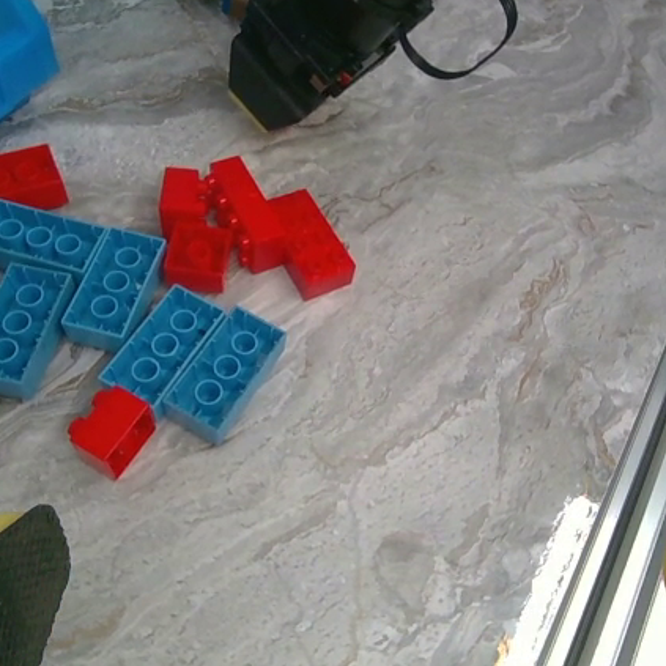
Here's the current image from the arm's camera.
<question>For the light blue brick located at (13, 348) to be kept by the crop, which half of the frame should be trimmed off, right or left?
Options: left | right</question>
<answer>right</answer>
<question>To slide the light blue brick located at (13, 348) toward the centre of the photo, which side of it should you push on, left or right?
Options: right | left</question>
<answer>left</answer>
